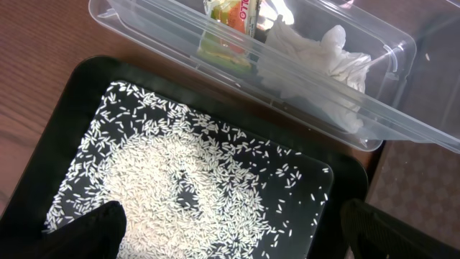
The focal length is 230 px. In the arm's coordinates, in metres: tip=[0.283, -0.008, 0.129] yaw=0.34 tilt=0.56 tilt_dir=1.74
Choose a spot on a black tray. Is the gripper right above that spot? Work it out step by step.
Black tray: pixel (101, 70)
Spot straight below the gripper: (215, 177)
Offset right in the picture: about -0.105 m
Offset up in the picture: about 0.096 m
Picture right, in the arm's axes = (cos(yaw), sin(yaw)) = (cos(0.34), sin(0.34)) = (0.943, 0.333)
Picture up, in the arm's axes = (-sin(yaw), cos(yaw)) = (-0.333, 0.943)
Move = offset right * picture right + offset up * picture up = -0.105 * (0.943, 0.333) + 0.096 * (-0.333, 0.943) = (-0.131, 0.056) m
Goal = tip + move = (0.283, -0.008) + (-0.131, 0.056) = (0.152, 0.048) m
Length of the move = sqrt((-0.131)^2 + 0.056^2) = 0.142 m
Lined up (within 0.02 m)? 0.142 >= 0.02, so no
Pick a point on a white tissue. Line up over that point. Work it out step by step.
White tissue: pixel (323, 57)
Spot straight below the gripper: (215, 177)
Offset right in the picture: about 0.097 m
Offset up in the picture: about 0.111 m
Picture right, in the arm's axes = (cos(yaw), sin(yaw)) = (cos(0.34), sin(0.34)) = (0.943, 0.333)
Picture up, in the arm's axes = (-sin(yaw), cos(yaw)) = (-0.333, 0.943)
Move = offset right * picture right + offset up * picture up = 0.097 * (0.943, 0.333) + 0.111 * (-0.333, 0.943) = (0.055, 0.137) m
Goal = tip + move = (0.283, -0.008) + (0.055, 0.137) = (0.338, 0.129) m
Length of the move = sqrt(0.055^2 + 0.137^2) = 0.148 m
Lined up already (within 0.02 m)? 0.148 >= 0.02, so no
